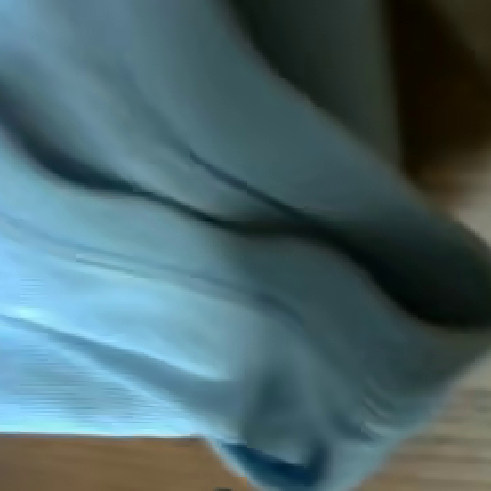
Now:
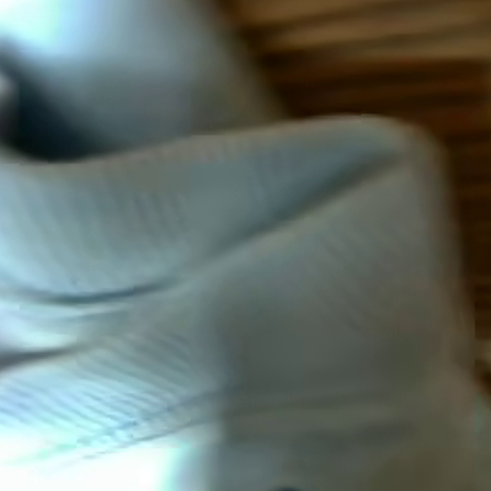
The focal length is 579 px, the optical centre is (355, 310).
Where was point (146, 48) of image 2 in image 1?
out of view
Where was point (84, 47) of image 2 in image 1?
out of view
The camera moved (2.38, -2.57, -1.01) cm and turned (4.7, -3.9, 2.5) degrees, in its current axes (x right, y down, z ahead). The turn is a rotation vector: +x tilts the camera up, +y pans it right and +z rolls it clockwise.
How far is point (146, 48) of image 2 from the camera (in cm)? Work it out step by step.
In image 1: out of view, so can't triangulate
Depth by eye ≈ 7.1 cm
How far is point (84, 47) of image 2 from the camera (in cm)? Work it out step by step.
In image 1: out of view, so can't triangulate
Depth by eye ≈ 7.2 cm
